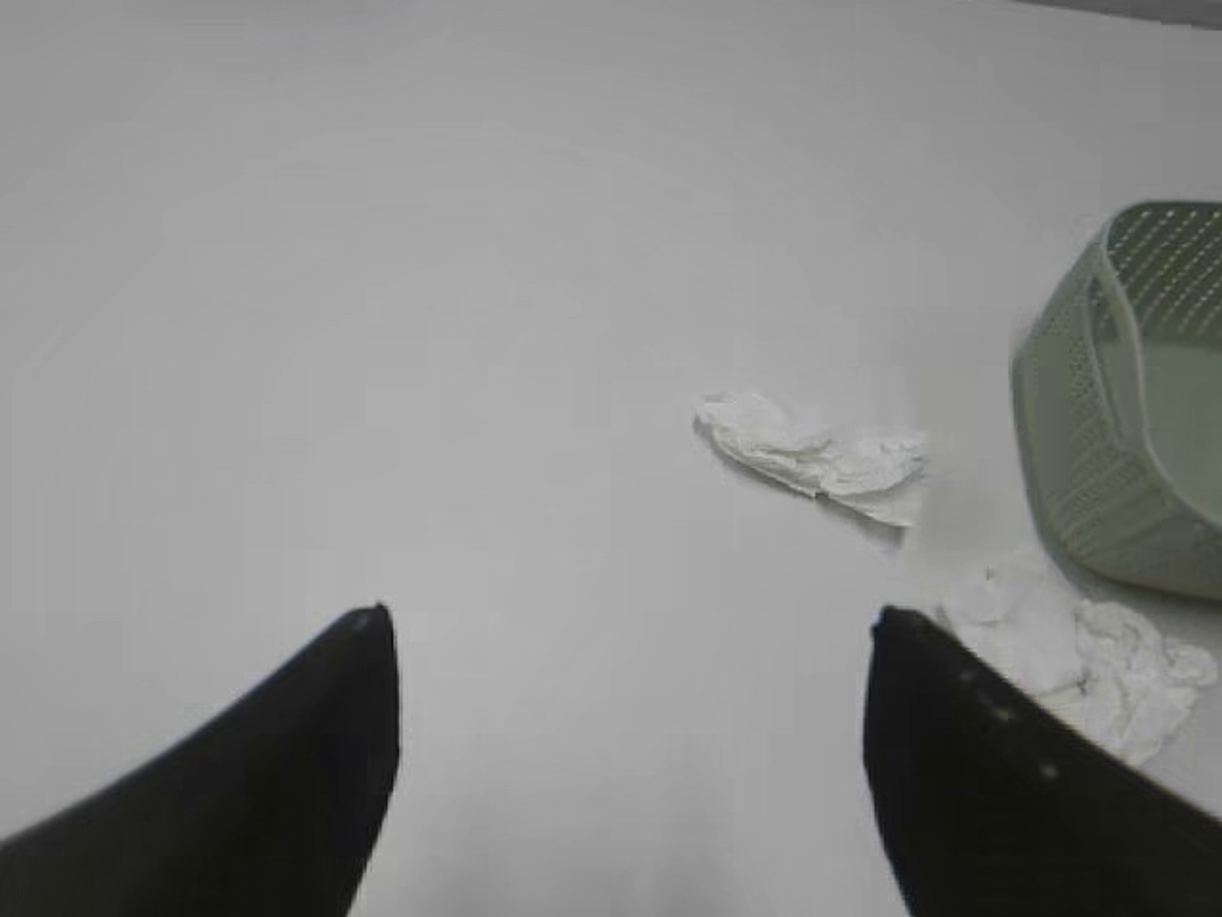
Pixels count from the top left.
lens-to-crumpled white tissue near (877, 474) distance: 407mm
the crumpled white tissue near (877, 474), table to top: 28mm
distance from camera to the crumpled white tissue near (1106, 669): 389mm
